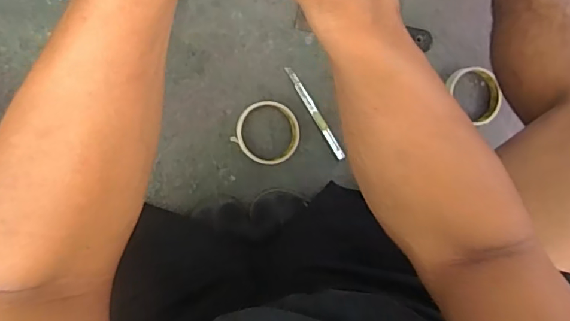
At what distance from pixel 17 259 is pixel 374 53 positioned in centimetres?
22.5

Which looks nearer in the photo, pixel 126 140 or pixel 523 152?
pixel 126 140

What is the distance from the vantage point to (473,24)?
717 mm

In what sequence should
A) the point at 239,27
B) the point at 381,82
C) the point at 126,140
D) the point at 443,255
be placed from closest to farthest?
the point at 126,140 < the point at 381,82 < the point at 443,255 < the point at 239,27

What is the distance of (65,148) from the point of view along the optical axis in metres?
0.226

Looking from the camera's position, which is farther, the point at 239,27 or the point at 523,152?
the point at 239,27

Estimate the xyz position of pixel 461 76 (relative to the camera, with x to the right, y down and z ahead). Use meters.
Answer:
(0.261, -0.127, 0.711)

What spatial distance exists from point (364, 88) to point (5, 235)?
0.218 meters

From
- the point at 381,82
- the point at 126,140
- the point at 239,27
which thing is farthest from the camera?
the point at 239,27

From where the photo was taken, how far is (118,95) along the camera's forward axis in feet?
0.743

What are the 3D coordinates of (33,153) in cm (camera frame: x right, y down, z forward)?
(-12.6, -0.4, 22.7)

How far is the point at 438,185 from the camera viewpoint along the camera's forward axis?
0.315 meters

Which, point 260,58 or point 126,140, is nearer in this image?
point 126,140

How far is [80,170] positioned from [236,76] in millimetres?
426

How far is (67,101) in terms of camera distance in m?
0.221

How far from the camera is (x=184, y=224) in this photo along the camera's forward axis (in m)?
0.601

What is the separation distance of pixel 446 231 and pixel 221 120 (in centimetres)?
37.9

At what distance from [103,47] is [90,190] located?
7.7 cm

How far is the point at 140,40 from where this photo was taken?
217 mm

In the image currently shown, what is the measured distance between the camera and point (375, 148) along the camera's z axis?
1.045 ft

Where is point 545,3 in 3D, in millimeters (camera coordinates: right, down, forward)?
(296, -180, 543)

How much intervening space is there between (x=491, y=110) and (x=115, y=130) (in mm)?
643

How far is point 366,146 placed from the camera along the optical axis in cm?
32.2
